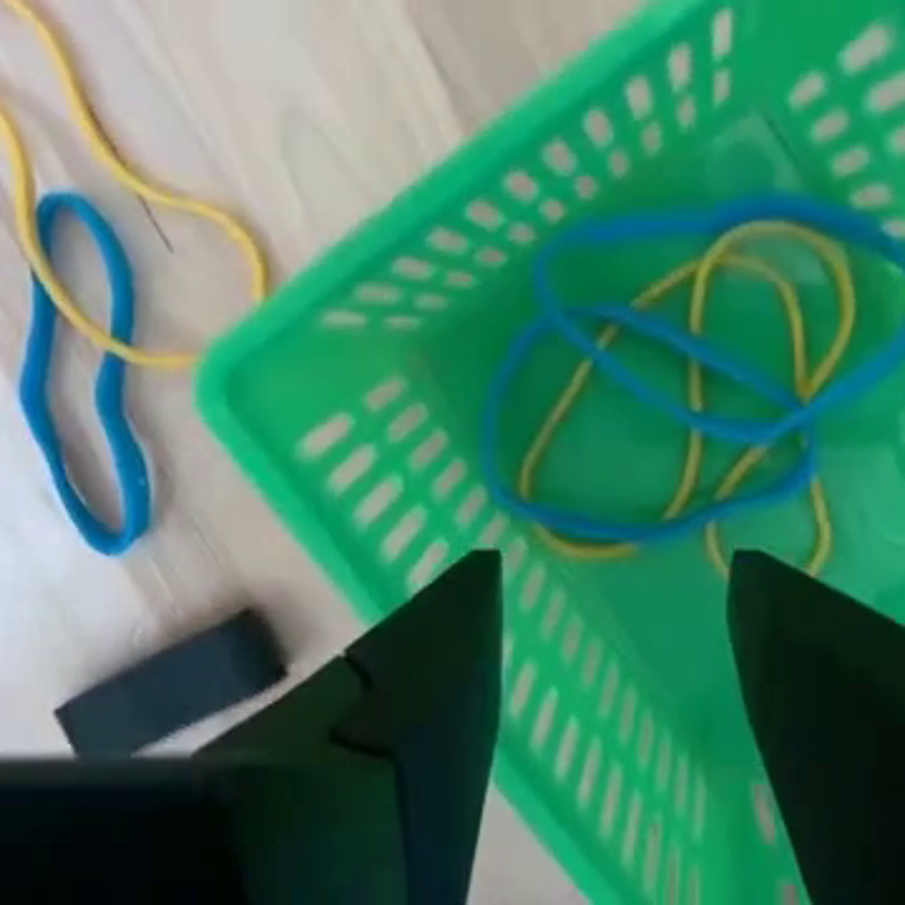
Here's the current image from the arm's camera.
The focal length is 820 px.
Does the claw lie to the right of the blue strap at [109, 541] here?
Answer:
yes
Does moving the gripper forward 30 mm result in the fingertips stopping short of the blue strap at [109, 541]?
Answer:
yes
